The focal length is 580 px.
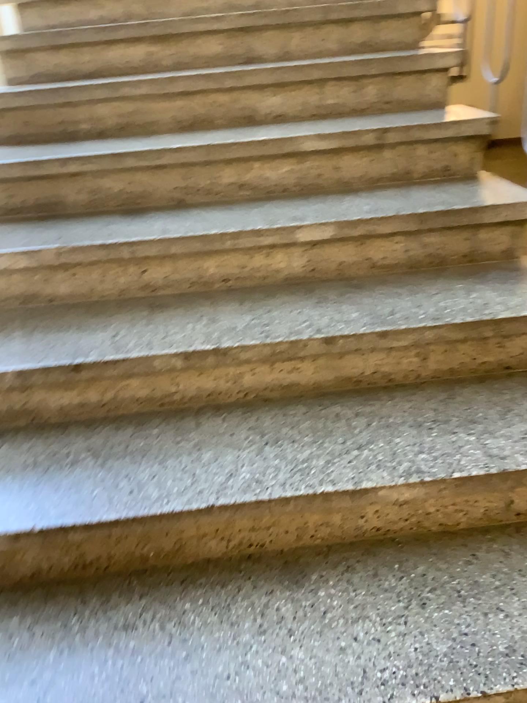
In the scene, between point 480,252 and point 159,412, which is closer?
point 159,412

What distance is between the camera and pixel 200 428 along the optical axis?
1276 millimetres

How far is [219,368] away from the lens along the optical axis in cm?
133

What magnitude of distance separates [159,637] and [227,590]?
0.15 m

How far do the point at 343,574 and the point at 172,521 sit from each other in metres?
0.34

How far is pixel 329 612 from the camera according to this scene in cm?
103

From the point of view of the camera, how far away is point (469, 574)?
1.08 metres

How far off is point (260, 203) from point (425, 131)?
0.52 m

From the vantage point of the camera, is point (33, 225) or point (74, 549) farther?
point (33, 225)

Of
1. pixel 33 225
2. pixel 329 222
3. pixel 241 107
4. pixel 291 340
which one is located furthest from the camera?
pixel 241 107

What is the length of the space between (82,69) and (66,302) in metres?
1.05

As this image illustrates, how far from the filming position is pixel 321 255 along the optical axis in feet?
5.06

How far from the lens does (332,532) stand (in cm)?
117

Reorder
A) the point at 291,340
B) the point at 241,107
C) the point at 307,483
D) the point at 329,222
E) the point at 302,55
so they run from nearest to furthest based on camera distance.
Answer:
the point at 307,483 < the point at 291,340 < the point at 329,222 < the point at 241,107 < the point at 302,55

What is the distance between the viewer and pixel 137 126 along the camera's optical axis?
1.91m

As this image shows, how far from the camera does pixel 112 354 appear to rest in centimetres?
128

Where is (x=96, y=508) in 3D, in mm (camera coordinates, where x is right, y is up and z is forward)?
(-308, -304, 1081)

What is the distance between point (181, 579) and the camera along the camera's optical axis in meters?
1.12

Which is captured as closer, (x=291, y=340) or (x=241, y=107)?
(x=291, y=340)

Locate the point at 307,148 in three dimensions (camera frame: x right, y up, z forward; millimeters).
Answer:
(131, 569, 1700)

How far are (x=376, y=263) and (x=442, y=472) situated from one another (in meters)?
0.65

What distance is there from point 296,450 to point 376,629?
35 centimetres

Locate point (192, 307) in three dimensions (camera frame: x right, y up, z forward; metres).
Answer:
(-0.18, 0.09, 1.46)
